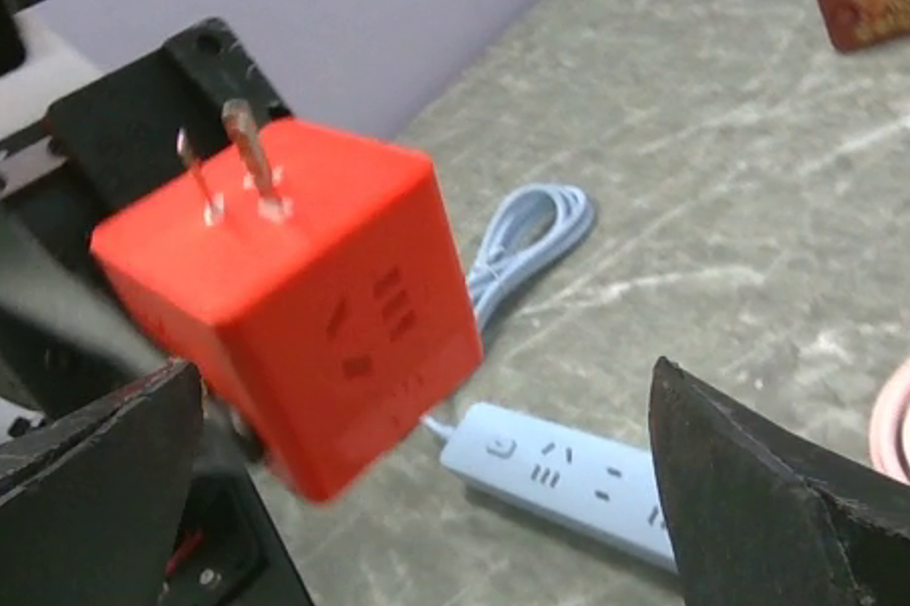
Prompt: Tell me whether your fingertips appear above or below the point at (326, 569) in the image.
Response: Above.

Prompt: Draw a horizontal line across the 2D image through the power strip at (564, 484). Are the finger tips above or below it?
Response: Above.

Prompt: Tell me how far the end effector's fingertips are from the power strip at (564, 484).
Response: 25.8 cm.

